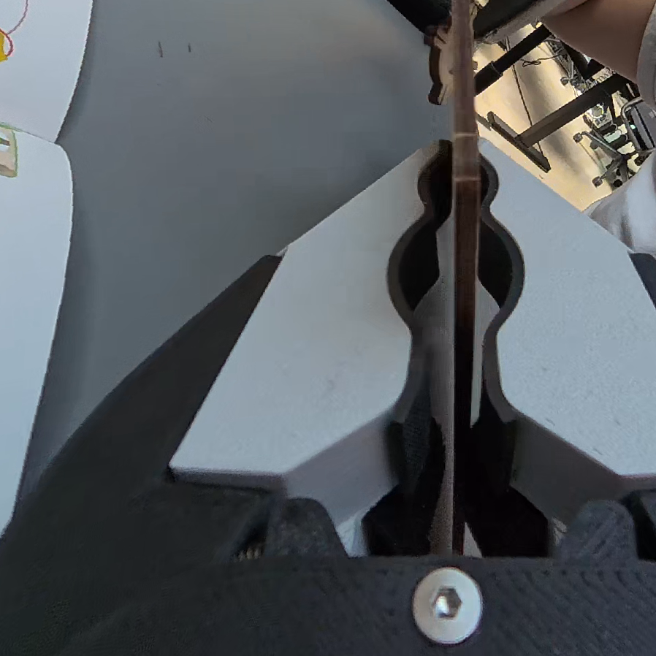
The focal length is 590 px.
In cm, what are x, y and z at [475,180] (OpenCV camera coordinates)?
(2.2, -2.2, 8.0)

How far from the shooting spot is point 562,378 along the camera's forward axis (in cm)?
7.3

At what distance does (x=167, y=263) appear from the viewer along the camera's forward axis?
171 mm

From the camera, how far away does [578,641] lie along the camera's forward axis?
0.169 feet

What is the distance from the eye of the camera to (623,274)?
83mm

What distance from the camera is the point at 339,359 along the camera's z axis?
0.082m

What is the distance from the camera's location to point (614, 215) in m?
0.365

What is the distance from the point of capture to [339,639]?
5.6 cm

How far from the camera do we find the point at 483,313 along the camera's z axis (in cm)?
28.1

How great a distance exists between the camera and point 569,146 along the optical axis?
3.342 m
